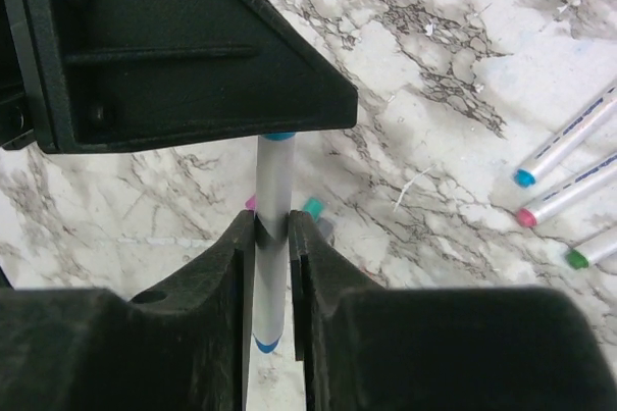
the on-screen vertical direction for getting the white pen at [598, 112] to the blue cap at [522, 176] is down
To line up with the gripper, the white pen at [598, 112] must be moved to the left in this image.
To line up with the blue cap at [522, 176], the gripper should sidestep right.
